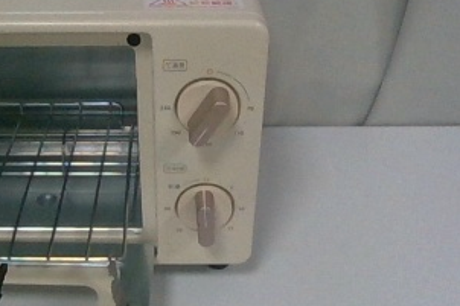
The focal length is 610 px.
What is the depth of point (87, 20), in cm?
32.1
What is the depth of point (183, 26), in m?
0.32
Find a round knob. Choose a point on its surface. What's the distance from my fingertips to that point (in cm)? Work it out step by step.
Where the fingertips would meet: at (209, 242), depth ≈ 10.0 cm
Round knob: at (207, 105), depth ≈ 33.6 cm
Forward = object depth − fingertip depth = 33.6 − 10.0 = 23.6 cm
Right of the fingertips ≈ 1.7 cm
Down from the fingertips ≈ -2.3 cm
Straight-line distance = √(forward² + right² + down²) = √(23.6² + 1.7² + (-2.3)²) = 23.8 cm
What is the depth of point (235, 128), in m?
0.35
